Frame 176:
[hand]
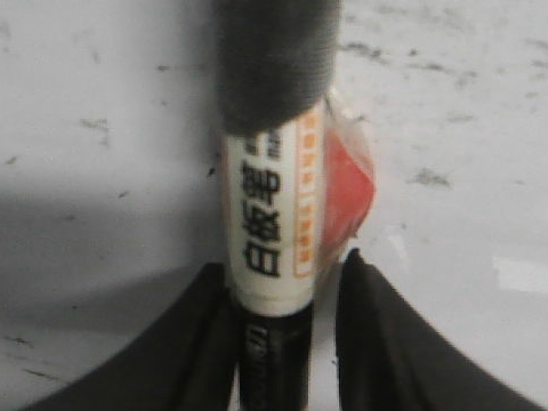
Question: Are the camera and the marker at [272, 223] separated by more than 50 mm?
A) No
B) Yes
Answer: B

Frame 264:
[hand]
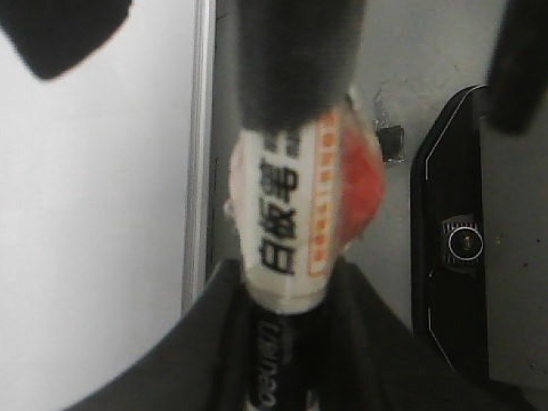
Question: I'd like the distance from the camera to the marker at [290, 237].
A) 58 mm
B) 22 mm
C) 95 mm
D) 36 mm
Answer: C

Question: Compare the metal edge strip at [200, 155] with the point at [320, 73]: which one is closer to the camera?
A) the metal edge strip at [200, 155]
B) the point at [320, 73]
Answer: B

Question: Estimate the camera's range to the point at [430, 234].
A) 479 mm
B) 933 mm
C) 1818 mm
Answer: B

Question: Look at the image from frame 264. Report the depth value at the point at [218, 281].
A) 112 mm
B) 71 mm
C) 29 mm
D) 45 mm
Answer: A

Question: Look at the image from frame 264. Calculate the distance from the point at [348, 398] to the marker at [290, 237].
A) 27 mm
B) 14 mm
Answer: A

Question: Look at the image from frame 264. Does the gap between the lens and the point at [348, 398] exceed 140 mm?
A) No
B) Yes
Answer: A

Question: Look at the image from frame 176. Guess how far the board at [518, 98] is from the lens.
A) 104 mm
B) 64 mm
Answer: A

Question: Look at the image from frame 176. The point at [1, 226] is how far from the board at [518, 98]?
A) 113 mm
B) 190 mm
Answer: A

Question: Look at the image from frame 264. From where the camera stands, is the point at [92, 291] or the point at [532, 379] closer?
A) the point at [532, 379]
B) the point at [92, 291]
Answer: B

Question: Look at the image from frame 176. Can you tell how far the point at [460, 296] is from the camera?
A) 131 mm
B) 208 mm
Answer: A

